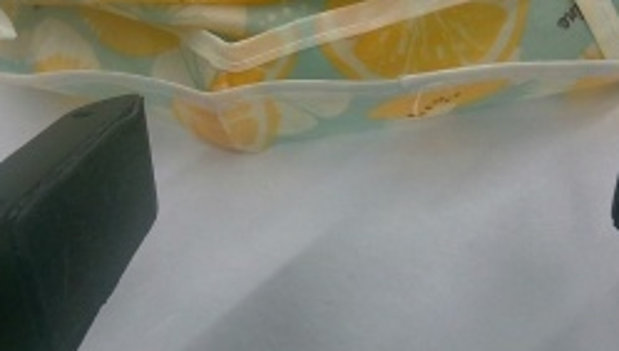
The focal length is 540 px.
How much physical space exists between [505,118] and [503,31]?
2.1 centimetres

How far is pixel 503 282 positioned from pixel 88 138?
3.27 inches

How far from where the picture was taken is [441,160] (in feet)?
0.42

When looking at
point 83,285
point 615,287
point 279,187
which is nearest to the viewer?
point 83,285

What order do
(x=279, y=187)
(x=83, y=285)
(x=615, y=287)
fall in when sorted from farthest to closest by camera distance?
(x=279, y=187) → (x=615, y=287) → (x=83, y=285)

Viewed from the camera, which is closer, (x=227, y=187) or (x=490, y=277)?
(x=490, y=277)

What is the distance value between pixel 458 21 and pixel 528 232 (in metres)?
0.05

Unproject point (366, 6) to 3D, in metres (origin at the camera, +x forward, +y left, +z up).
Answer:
(0.117, -0.013, 0.037)

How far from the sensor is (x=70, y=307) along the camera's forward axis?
0.07 metres

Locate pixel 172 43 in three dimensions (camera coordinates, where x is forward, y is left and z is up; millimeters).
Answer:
(130, 32, 32)

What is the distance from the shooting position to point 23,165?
0.07m

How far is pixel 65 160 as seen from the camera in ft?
0.25

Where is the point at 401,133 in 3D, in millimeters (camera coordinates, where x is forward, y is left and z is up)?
(132, -23, 10)

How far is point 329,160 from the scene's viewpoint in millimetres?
132

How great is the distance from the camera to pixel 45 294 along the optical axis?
70 mm

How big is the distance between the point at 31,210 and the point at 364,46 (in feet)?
0.25

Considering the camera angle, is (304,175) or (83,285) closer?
(83,285)

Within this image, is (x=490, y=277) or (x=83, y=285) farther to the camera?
(x=490, y=277)

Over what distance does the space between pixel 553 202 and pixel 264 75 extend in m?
0.07

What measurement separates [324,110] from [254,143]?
0.066 ft

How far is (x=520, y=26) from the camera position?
0.406 ft

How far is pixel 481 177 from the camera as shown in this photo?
123 mm

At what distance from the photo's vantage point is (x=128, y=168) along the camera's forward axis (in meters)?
0.09
